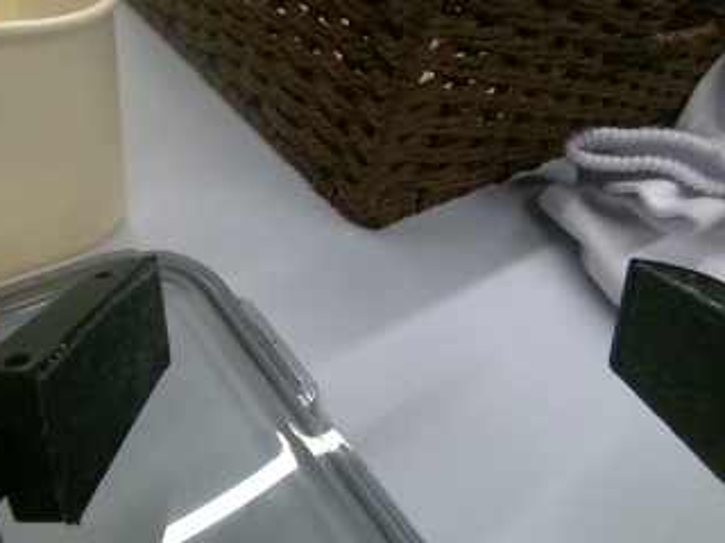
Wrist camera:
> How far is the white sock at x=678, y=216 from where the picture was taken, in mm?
I'd say 185 mm.
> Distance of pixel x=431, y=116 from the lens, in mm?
172 mm, roughly.
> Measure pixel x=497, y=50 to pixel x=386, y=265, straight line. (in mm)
I get 84 mm.
